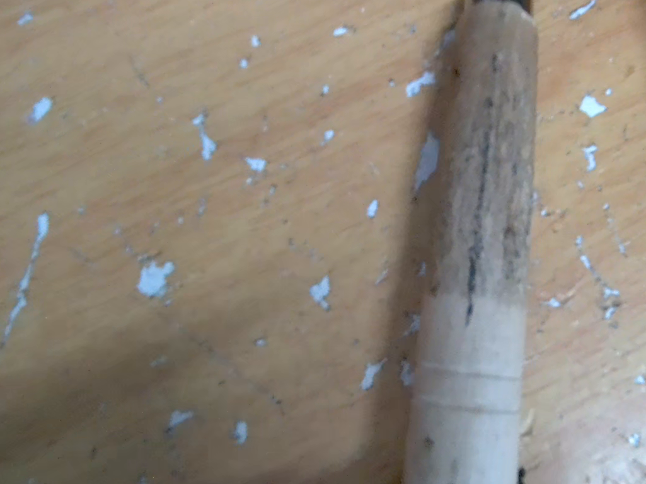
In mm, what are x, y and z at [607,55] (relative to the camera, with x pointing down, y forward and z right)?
(-47, 100, 75)

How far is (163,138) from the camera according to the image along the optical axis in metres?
0.125

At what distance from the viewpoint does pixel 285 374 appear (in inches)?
4.15

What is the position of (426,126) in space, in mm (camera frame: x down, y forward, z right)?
(-28, 109, 27)

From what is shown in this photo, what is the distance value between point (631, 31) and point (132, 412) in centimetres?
15.5

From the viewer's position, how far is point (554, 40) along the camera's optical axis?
10.5cm

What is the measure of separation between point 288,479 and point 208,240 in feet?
0.188

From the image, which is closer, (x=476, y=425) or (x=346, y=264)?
(x=476, y=425)

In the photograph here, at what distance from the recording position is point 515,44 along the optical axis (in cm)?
9.2

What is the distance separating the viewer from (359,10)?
0.393 ft

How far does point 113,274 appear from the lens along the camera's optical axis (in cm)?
12.1

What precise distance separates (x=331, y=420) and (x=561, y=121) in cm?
9.1

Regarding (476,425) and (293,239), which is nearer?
(476,425)

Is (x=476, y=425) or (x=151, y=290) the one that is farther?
(x=151, y=290)

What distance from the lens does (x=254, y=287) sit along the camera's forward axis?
11.2 cm

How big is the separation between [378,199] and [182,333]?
2.20 inches

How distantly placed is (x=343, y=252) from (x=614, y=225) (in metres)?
0.068

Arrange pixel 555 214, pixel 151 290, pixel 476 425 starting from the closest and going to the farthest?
pixel 476 425 → pixel 555 214 → pixel 151 290

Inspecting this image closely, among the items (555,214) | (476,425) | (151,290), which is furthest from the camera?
(151,290)

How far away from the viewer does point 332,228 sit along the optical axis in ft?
0.360

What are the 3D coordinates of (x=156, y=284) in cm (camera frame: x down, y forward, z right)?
(1.0, 11.8, -3.8)

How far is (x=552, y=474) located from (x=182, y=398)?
89 millimetres

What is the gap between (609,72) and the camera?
99 mm
